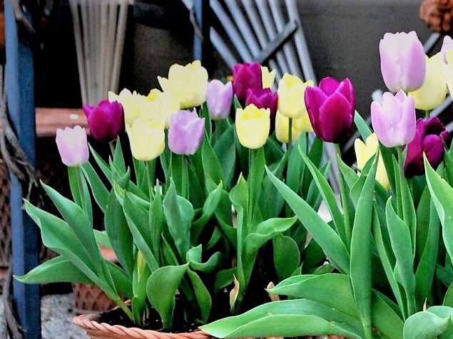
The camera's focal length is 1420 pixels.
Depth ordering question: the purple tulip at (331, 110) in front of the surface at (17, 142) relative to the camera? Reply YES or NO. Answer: YES.
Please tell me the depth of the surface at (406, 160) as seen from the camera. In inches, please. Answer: 58.9
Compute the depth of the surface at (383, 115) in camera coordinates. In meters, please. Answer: 1.434
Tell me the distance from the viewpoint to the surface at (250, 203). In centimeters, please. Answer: 198.3
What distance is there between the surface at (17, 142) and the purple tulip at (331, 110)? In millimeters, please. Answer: 975
